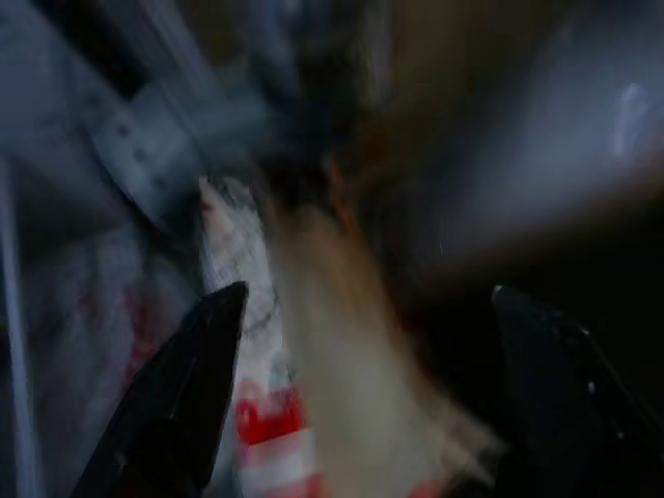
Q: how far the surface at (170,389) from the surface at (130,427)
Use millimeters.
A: 8mm
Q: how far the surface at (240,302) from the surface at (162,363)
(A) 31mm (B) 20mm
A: A
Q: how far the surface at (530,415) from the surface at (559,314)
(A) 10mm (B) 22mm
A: B
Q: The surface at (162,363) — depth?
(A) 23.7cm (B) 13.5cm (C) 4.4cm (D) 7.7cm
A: D
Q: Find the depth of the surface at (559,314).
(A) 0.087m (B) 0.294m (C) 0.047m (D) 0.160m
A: A
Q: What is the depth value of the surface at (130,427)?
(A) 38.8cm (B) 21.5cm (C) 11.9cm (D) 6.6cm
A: D
